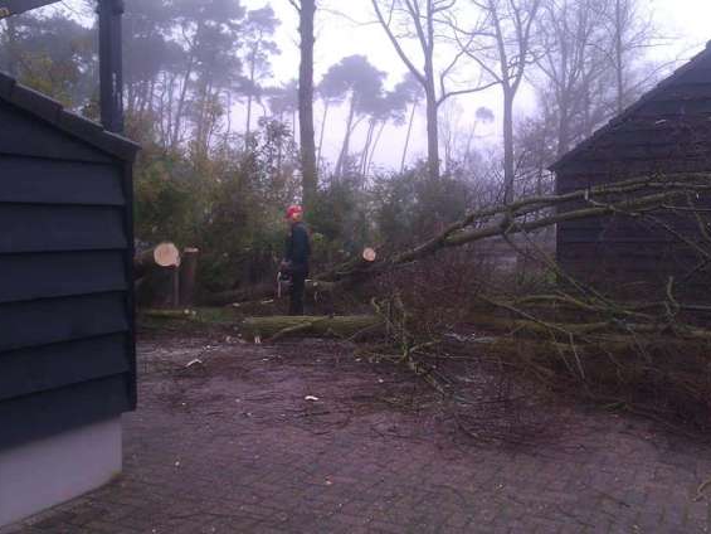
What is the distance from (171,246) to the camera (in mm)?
10686

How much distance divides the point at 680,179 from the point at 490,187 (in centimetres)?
374

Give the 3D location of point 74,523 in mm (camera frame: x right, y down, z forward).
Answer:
(-1576, 1438, 4275)

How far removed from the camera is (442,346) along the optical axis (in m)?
8.03

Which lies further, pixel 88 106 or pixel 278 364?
pixel 88 106

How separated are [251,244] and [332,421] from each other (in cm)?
705

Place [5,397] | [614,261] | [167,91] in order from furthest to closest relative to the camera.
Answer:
1. [167,91]
2. [614,261]
3. [5,397]

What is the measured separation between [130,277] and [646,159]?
8.73 meters

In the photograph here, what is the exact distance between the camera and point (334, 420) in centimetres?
648

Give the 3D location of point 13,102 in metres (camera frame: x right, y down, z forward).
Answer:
(-1.88, -0.90, 4.19)

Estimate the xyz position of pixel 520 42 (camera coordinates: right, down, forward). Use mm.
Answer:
(7181, -9787, 33298)

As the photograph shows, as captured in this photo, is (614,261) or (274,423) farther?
(614,261)

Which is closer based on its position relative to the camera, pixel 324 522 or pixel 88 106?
pixel 324 522

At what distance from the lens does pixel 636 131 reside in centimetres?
1155

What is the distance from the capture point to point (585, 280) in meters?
9.06

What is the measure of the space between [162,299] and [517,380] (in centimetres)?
624

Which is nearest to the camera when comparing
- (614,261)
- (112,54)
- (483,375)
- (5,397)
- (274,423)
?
(5,397)

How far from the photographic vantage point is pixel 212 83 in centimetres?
4148

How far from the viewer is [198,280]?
12.6 meters

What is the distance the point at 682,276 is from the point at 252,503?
634cm

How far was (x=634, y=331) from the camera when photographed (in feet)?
23.5

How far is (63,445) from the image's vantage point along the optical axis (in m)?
4.61

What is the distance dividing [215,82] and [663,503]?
39872mm
